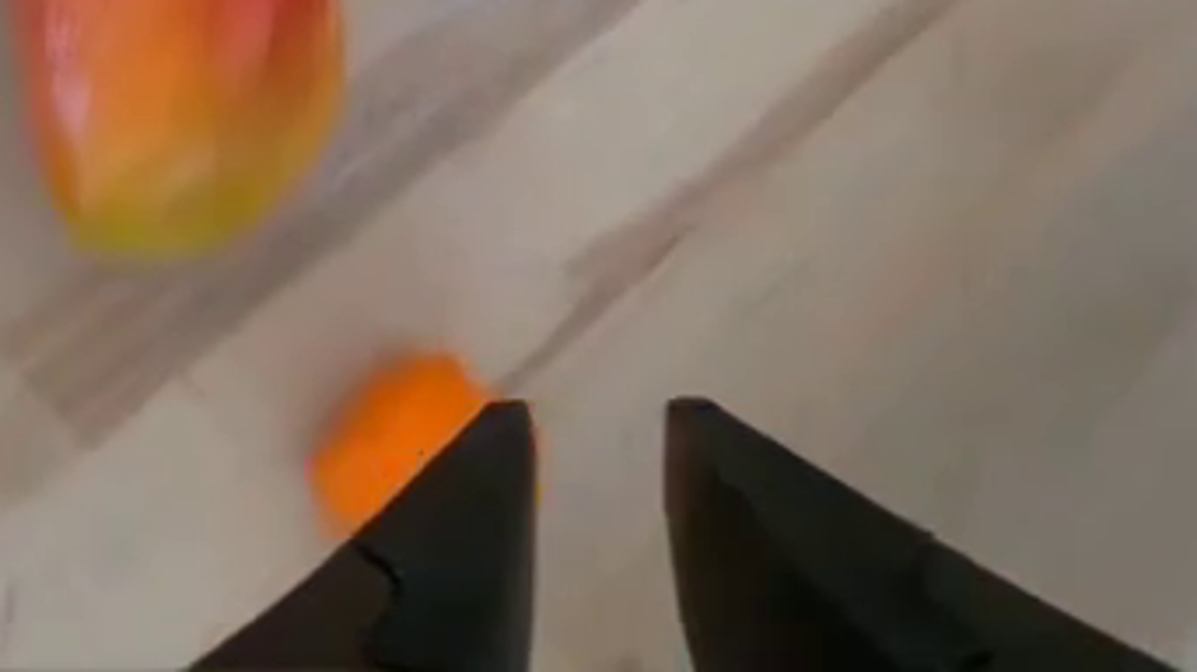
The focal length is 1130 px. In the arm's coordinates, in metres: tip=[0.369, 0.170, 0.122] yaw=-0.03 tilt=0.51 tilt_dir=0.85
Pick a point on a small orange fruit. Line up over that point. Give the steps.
Small orange fruit: pixel (421, 400)
Spot straight below the gripper: (334, 358)
Gap right in the picture ≈ 0.014 m
Gap up in the picture ≈ -0.008 m
Picture right, in the arm's axes = (cos(yaw), sin(yaw)) = (cos(-0.03), sin(-0.03)) = (1.000, -0.030)
Picture up, in the arm's axes = (-sin(yaw), cos(yaw)) = (0.030, 1.000)
Move = gap right × picture right + gap up × picture up = 0.014 × (1.000, -0.030) + (-0.008) × (0.030, 1.000) = (0.014, -0.008) m
New position = tip + move = (0.369, 0.170) + (0.014, -0.008) = (0.383, 0.162) m
Distance to move = √(0.014² + (-0.008)²) = 0.016 m
Lined up to begin with (within 0.02 m)? 0.016 < 0.02, so yes
